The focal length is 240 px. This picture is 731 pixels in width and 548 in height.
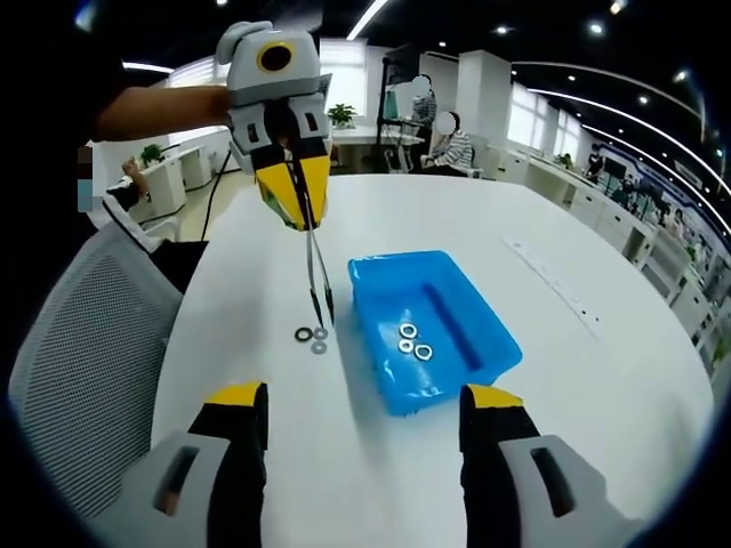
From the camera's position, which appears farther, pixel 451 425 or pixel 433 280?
pixel 433 280

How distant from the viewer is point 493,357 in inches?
7.78

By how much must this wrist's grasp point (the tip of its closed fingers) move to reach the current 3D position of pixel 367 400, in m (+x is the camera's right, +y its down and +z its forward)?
(-0.004, 0.045, 0.067)

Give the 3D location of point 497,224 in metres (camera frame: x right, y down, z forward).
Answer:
(0.307, -0.129, 0.502)

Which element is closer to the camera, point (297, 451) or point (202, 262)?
point (297, 451)

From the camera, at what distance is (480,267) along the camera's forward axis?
0.357 meters

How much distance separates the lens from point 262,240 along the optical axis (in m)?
0.394

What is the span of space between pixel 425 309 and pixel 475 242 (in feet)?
0.739

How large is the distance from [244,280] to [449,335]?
275mm

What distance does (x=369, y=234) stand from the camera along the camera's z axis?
419 mm

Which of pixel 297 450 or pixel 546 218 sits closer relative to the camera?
pixel 297 450

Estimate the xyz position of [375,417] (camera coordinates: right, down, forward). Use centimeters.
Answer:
(0.6, 11.7, 18.0)

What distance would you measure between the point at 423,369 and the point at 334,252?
0.225 metres

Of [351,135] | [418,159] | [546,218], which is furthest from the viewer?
[418,159]

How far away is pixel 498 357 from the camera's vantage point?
19.2 centimetres

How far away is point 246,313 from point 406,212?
0.381m

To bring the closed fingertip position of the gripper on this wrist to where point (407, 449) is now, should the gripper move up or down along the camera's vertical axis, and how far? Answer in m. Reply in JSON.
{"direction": "down", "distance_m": 0.075}

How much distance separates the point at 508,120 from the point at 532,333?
482.7 centimetres

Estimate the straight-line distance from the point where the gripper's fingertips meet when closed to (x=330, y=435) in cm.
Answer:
8.3

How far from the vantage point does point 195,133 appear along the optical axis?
2.888 metres

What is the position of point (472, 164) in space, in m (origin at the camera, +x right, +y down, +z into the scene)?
(1.035, -1.125, 2.037)

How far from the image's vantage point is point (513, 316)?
0.899 feet

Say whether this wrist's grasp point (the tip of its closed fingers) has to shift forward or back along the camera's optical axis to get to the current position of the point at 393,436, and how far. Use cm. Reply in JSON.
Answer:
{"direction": "forward", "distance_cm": 4.0}

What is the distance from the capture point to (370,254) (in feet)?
1.219

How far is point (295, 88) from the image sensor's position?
0.146 m

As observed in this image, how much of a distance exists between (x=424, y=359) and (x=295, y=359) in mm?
126

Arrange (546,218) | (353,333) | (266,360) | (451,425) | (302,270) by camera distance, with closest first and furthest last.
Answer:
(451,425)
(266,360)
(353,333)
(302,270)
(546,218)
